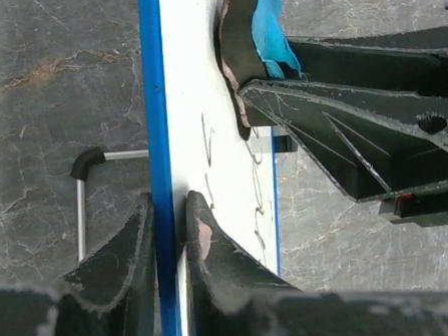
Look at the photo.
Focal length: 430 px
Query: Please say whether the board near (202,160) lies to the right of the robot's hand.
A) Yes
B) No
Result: A
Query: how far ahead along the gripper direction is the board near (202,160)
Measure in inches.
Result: 0.7 inches
